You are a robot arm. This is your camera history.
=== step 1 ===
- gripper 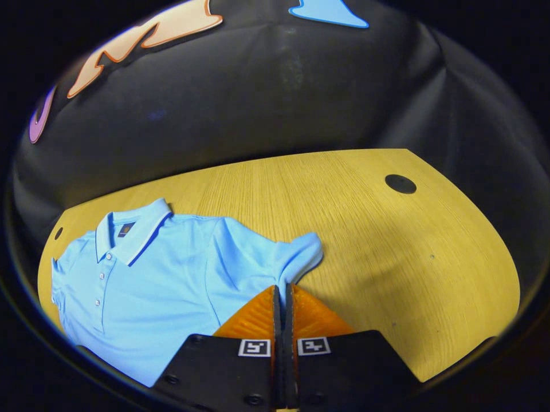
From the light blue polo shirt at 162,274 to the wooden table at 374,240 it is 234 mm.
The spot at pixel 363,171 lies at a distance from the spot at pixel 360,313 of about 241 mm.
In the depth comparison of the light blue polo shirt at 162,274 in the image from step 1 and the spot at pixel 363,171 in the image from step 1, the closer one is the light blue polo shirt at 162,274 in the image from step 1.
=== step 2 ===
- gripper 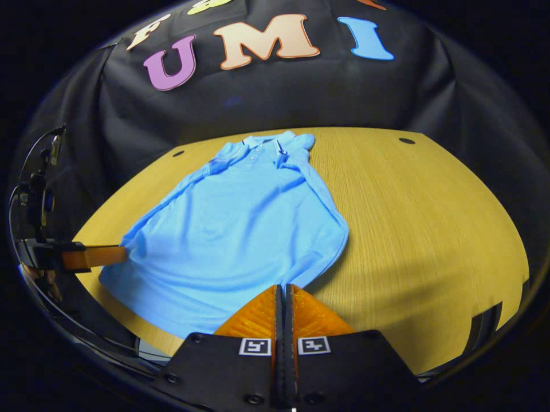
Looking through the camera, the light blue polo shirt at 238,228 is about 263 mm away.
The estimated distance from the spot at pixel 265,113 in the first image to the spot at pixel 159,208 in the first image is 243 mm.
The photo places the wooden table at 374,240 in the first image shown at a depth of 171 mm.
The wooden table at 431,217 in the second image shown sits 204 mm from the camera.
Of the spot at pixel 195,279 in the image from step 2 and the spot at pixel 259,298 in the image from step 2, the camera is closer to the spot at pixel 259,298 in the image from step 2.
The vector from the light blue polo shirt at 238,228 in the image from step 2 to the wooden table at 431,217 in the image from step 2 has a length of 299 mm.
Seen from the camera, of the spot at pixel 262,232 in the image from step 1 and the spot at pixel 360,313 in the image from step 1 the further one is the spot at pixel 262,232 in the image from step 1.
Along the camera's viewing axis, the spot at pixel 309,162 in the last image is 391 mm out.
